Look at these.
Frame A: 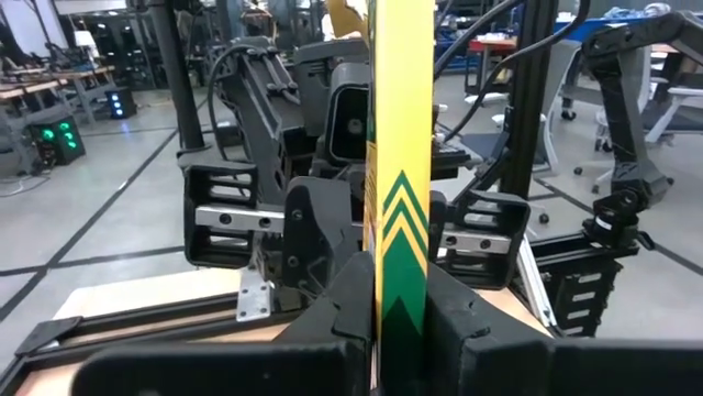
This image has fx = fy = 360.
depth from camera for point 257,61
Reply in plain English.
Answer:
I'd say 40.0 centimeters.
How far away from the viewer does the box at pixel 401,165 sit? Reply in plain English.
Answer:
The depth is 7.2 centimeters.
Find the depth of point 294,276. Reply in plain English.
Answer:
18.4 centimeters from the camera.
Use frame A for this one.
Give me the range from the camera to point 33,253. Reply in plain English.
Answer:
That's 227.6 centimeters.
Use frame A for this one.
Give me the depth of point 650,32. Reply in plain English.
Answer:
About 47.3 centimeters.
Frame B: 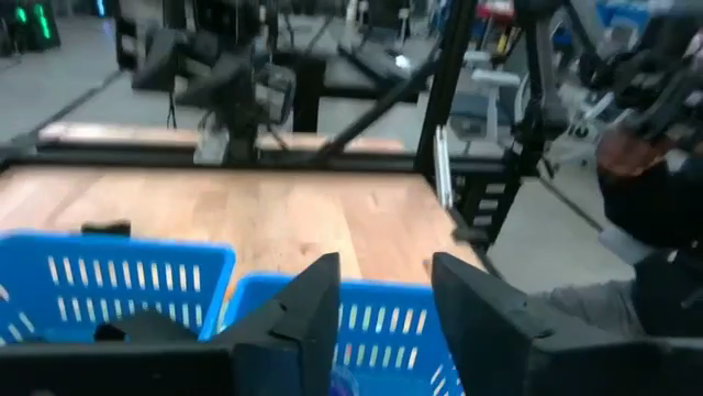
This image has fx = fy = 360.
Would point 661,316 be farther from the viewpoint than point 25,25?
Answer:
No
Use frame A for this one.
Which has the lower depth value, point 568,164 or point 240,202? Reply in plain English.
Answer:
Point 240,202, I think.
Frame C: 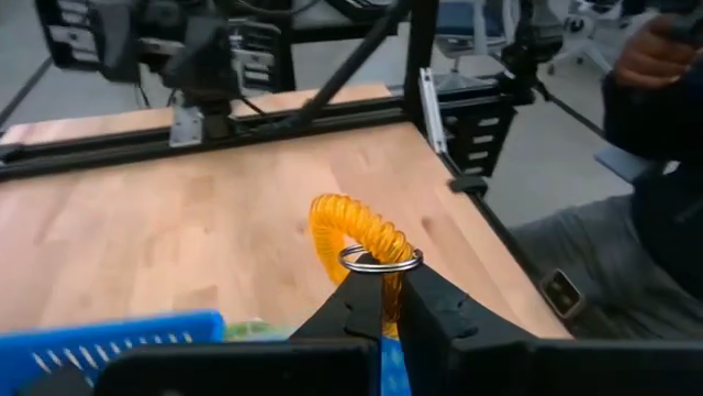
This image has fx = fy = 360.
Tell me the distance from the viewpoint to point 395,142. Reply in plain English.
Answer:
About 64.1 centimeters.
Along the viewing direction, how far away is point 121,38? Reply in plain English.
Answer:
Approximately 26.7 centimeters.
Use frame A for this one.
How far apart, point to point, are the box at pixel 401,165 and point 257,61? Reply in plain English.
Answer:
Approximately 38.0 centimeters.
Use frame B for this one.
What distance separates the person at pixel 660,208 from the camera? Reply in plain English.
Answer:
About 56.0 centimeters.
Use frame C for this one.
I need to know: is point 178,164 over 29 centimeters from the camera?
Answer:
Yes
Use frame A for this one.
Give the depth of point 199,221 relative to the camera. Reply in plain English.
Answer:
The depth is 18.6 centimeters.
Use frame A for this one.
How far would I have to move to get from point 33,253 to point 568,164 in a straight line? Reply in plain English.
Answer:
Close to 420.0 centimeters.
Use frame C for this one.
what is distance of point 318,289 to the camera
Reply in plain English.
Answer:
Its depth is about 42.3 centimeters.
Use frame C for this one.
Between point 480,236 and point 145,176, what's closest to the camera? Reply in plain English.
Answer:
Point 480,236, I think.
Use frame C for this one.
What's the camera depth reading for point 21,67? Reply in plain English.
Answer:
Its depth is about 271.0 centimeters.
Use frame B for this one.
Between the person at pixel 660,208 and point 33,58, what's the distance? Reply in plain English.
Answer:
roughly 489.7 centimeters
